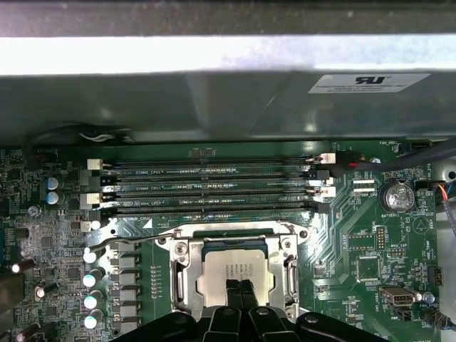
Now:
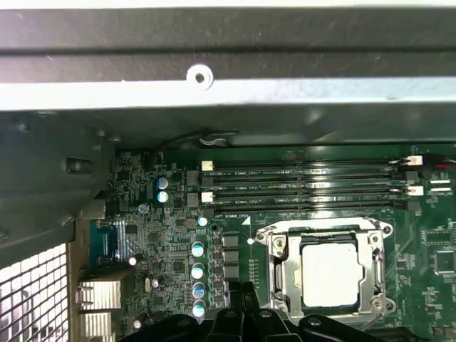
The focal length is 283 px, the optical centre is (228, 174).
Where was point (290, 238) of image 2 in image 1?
[191, 243]
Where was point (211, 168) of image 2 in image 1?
[99, 167]
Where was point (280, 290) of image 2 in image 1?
[182, 299]
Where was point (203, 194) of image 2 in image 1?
[90, 195]
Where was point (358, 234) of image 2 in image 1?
[268, 239]
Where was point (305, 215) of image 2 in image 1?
[212, 218]
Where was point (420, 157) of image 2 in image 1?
[334, 154]
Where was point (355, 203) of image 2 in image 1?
[268, 205]
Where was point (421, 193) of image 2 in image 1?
[333, 194]
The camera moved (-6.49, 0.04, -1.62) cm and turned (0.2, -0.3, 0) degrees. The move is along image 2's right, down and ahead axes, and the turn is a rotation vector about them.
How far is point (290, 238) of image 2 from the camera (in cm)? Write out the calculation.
Same point in image 1: (191, 243)
Lens distortion: small
With the camera's turn undone = (191, 243) rotated by (-0.2, 0.3, 0) degrees = (192, 244)
Shift in x = 192 - 290 = -98 px
Pixels from centre = 192 - 228 = -36 px
Depth = (focal length * move right - pixels from centre * move ahead) / shift = (283 * (-6.49) - (-36) * (-1.62)) / (-98) = (-1836.67 - 58.32) / (-98) = -1894.99 / (-98) = 19.3 cm
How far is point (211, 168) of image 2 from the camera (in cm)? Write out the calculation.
Same point in image 1: (99, 167)
Lens distortion: small
With the camera's turn undone = (99, 167) rotated by (-0.2, 0.3, 0) degrees = (101, 168)
Shift in x = 101 - 211 = -110 px
Pixels from centre = 101 - 228 = -127 px
Depth = (focal length * move right - pixels from centre * move ahead) / shift = (283 * (-6.49) - (-127) * (-1.62)) / (-110) = (-1836.67 - 205.74) / (-110) = -2042.41 / (-110) = 18.6 cm
